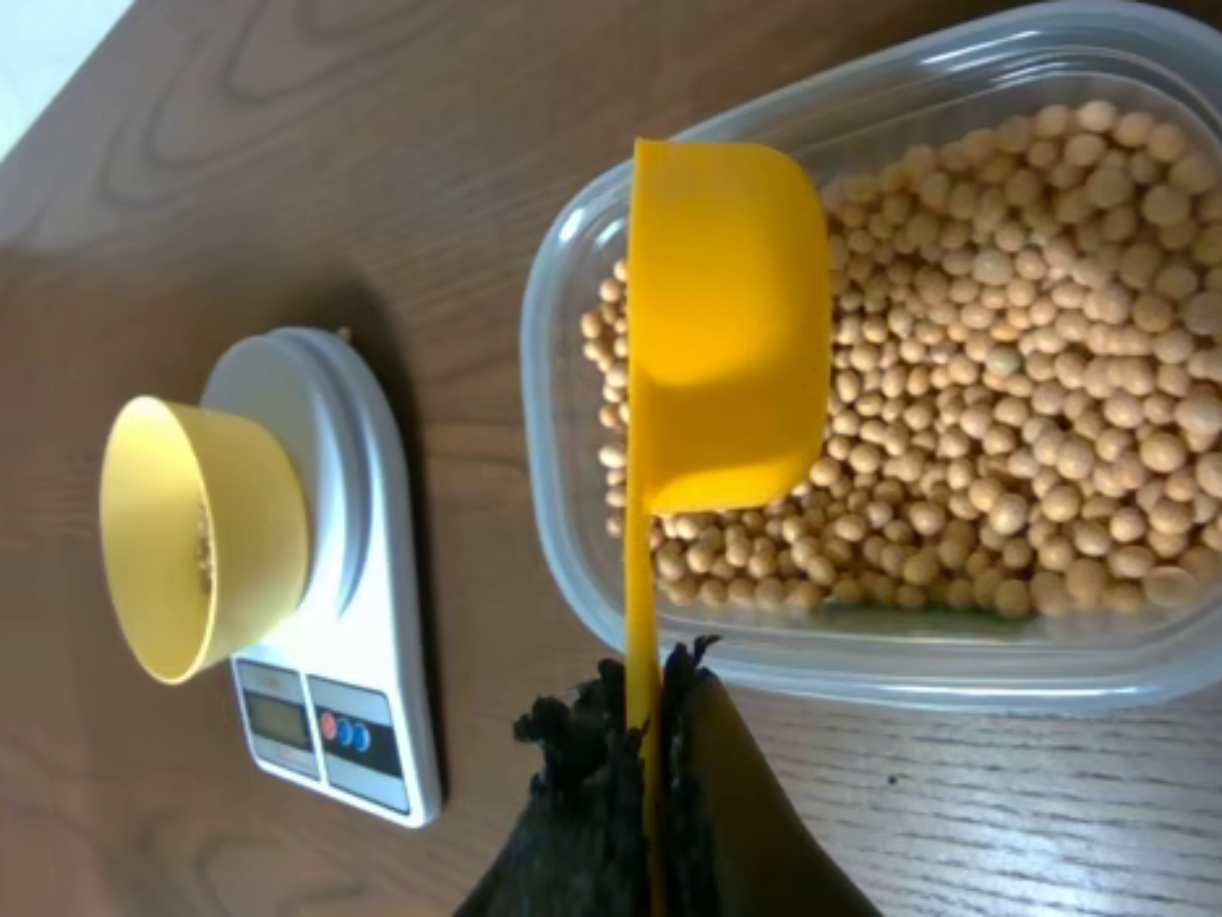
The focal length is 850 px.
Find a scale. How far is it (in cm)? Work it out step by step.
Pixel: (330, 680)
Opposite edges: (292, 330), (344, 803)
Size in the image = √((344 - 292)² + (803 - 330)²) = 476 px
Actual size ≈ 21.9 cm
Depth = focal length × actual size / size in the image = 850 × 21.9 / 476 = 39.1 cm
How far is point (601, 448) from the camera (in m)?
0.216
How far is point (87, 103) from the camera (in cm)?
61.6
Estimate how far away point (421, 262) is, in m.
0.361
